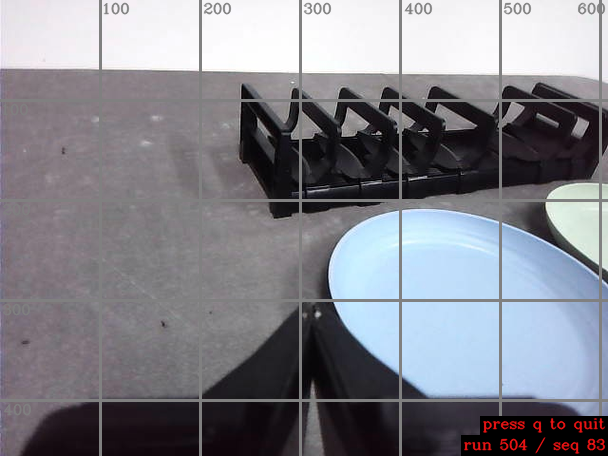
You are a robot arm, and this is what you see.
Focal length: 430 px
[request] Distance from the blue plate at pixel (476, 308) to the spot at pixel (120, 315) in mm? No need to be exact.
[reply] 231 millimeters
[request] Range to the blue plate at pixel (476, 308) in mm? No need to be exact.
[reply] 299 millimeters
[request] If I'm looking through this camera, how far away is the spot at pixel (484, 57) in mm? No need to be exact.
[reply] 879 millimeters
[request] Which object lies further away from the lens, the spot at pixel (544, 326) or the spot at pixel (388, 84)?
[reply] The spot at pixel (388, 84)
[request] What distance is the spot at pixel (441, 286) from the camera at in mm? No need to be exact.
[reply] 315 millimeters
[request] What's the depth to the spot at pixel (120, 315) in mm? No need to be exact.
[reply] 260 millimeters
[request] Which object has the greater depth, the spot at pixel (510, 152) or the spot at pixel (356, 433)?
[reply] The spot at pixel (510, 152)
